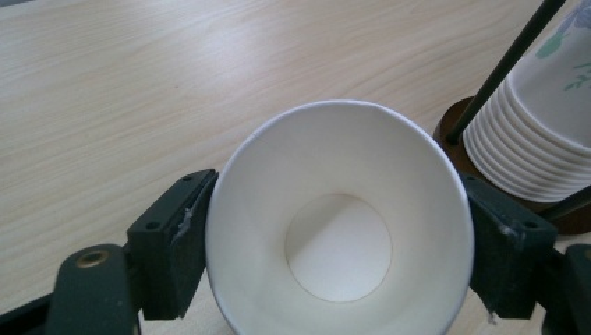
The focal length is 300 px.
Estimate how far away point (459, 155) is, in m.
0.19
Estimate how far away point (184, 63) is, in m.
0.24
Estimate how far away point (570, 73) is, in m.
0.13
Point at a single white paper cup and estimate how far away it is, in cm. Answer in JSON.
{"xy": [338, 225], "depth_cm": 11.2}
